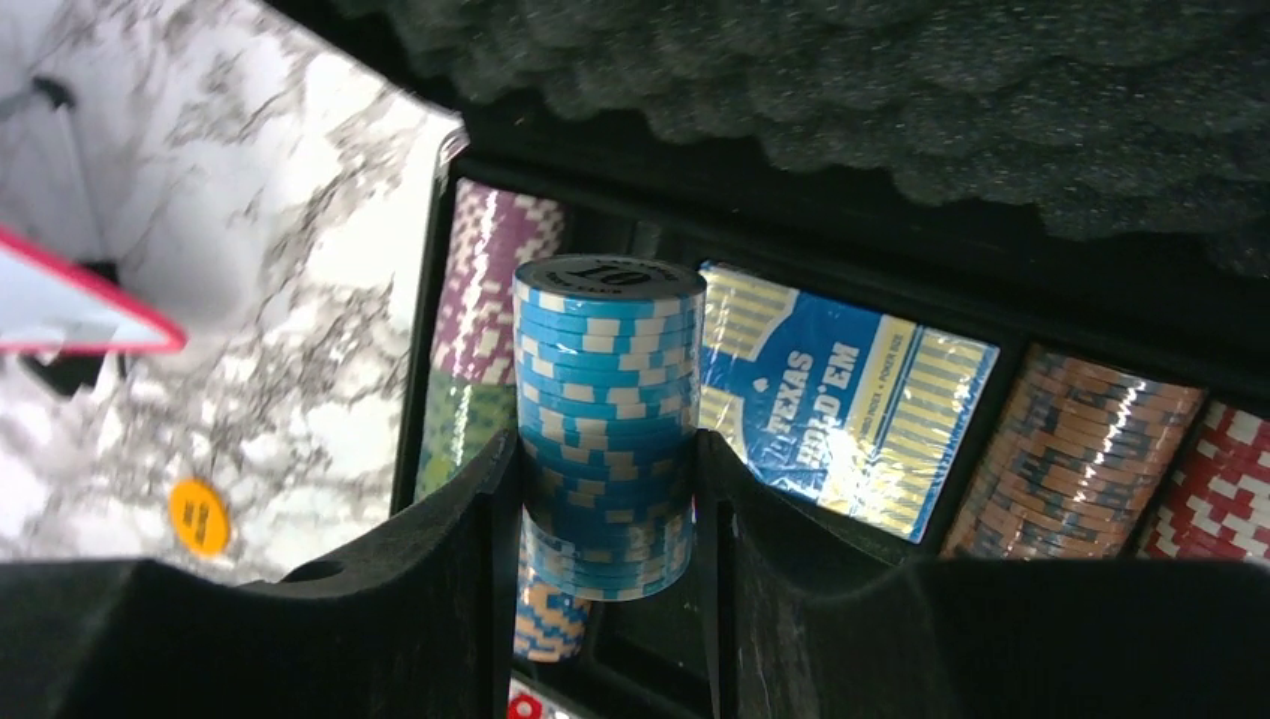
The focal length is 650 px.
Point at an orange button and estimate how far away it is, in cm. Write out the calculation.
Pixel: (196, 508)
Opposite edges: (181, 481), (217, 554)
Span in the image = sqrt((217 - 181)^2 + (554 - 481)^2) = 81 px
True span: about 4.9 cm
Distance = focal length * true span / span in the image = 650 * 4.9 / 81 = 39.3 cm
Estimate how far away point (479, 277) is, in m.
0.220
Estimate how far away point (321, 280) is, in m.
0.314
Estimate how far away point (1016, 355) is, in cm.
17.9
